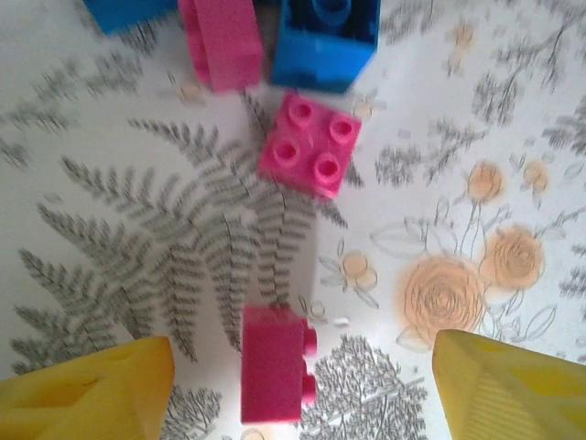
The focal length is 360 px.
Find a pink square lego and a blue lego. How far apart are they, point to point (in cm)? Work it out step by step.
Pink square lego: pixel (309, 145), depth ≈ 13.1 cm
Blue lego: pixel (325, 41), depth ≈ 11.1 cm
Gap across the image ≈ 2.9 cm
Depth gap = 13.1 - 11.1 = 2.0 cm
Distance = sqrt(gap across the image^2 + depth gap^2) = sqrt(2.9^2 + 2.0^2) = 3.5 cm
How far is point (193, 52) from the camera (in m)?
0.129
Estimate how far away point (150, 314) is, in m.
0.138
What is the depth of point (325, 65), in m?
0.127
